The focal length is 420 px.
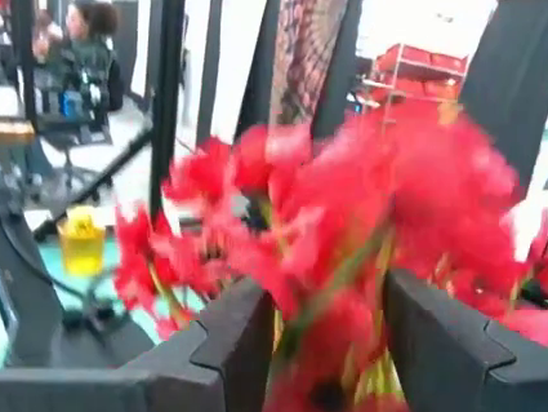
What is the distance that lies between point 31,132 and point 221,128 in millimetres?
2396

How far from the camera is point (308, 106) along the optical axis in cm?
309.7

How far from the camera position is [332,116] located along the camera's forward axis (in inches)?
114.91

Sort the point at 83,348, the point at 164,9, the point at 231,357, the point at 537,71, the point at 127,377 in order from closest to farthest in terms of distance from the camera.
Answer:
the point at 127,377 < the point at 231,357 < the point at 83,348 < the point at 164,9 < the point at 537,71

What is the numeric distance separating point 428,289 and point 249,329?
0.129ft

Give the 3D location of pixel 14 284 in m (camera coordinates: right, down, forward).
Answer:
(-0.220, 0.067, 0.363)

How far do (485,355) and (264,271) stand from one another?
51 millimetres

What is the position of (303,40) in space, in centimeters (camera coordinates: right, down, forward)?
(22.6, -123.2, 313.7)

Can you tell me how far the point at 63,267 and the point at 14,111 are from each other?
54.37 inches

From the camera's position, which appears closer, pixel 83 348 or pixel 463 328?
pixel 463 328

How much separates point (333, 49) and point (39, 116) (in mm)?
1825

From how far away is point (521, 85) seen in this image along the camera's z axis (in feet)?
6.156

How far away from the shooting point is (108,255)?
0.783m

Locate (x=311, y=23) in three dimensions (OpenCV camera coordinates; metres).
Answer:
(0.276, -1.317, 3.041)

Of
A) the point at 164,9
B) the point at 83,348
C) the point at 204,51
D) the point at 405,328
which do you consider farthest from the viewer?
the point at 204,51

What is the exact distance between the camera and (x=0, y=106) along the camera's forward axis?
181.2cm

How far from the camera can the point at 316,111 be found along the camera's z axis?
9.766 ft

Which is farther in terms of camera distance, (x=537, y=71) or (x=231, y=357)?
(x=537, y=71)

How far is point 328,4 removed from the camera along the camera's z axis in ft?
9.358

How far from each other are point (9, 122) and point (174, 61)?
1.262 metres

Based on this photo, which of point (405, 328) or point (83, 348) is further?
point (83, 348)

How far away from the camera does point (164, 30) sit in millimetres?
738

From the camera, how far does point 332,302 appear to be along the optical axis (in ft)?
0.324
